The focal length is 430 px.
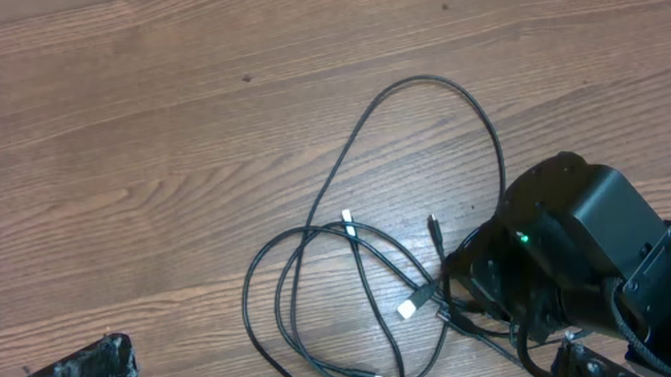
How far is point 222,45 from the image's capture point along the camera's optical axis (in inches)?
21.09

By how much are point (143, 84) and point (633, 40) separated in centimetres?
58.6

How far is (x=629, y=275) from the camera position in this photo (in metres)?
0.217

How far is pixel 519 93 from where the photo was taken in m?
0.493

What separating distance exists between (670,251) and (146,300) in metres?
0.445

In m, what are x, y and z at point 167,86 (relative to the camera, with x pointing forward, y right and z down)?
(0.523, -0.198, -0.120)

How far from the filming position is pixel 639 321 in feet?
0.719

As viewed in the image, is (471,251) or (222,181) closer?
(471,251)

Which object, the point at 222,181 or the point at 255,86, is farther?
the point at 255,86

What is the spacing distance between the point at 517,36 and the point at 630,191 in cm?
35.9

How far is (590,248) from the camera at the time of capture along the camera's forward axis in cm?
21.9

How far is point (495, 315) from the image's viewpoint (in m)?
0.355

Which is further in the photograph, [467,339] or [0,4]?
[0,4]

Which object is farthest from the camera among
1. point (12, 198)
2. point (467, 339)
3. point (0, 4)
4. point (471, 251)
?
point (0, 4)

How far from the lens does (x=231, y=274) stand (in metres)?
0.449

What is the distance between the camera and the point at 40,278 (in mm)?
461

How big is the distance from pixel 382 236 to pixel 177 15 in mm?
377

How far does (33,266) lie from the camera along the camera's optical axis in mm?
465

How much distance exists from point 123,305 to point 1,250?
0.508ft

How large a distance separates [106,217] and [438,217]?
359mm

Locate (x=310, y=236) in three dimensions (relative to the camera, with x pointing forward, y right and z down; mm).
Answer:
(455, -25, 51)

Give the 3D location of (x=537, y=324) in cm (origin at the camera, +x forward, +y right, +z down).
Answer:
(30.7, 14.9, 10.0)

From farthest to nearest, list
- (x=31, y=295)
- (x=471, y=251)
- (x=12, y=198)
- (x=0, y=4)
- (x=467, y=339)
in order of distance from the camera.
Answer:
(x=0, y=4) > (x=12, y=198) > (x=31, y=295) > (x=467, y=339) > (x=471, y=251)
